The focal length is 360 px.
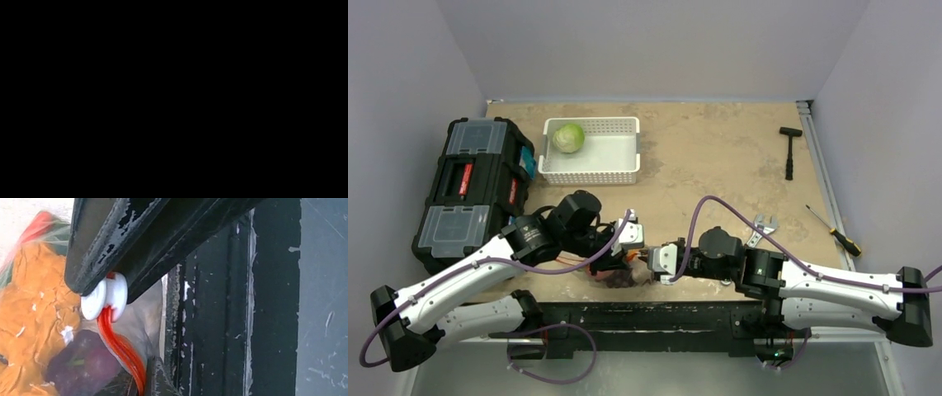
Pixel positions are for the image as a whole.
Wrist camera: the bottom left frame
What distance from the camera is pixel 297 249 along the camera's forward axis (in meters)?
0.35

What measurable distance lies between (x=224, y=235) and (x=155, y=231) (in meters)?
0.26

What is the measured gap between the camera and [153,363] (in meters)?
0.13

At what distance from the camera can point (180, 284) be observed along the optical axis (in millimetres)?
336

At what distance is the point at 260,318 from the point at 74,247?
25.7 centimetres

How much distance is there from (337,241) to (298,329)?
9.6 cm

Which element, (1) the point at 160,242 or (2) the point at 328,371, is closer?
(1) the point at 160,242

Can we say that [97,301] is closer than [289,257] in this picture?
Yes

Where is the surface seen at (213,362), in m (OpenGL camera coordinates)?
(0.036, -0.060, -0.332)

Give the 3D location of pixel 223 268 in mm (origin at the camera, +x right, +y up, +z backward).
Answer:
(45, 27, -340)

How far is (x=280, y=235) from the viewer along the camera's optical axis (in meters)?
0.35

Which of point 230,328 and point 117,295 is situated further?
point 230,328

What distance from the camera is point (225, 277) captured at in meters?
0.34

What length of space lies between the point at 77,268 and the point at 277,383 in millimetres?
275

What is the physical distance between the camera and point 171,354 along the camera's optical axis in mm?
330

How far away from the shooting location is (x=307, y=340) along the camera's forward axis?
1.132 ft

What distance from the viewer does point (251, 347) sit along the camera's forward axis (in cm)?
33.5
